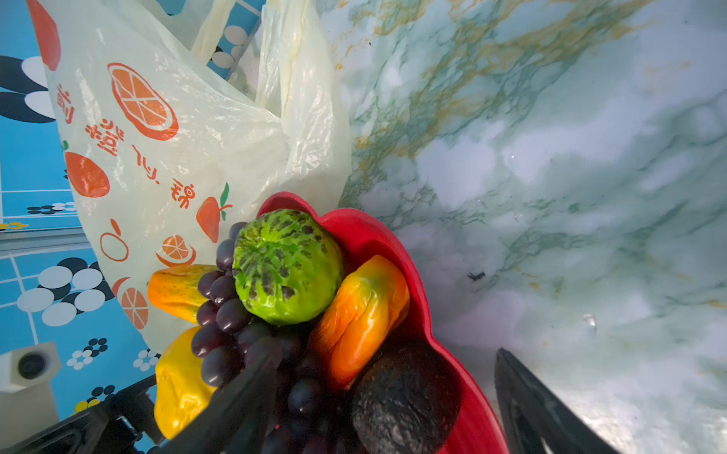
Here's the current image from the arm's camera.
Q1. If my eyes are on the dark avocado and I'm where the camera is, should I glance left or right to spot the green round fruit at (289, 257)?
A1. Left

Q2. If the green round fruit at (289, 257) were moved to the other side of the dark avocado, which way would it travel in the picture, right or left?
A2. Right

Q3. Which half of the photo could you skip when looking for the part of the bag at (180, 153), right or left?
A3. Right

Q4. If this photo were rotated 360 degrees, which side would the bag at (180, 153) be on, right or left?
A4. Left

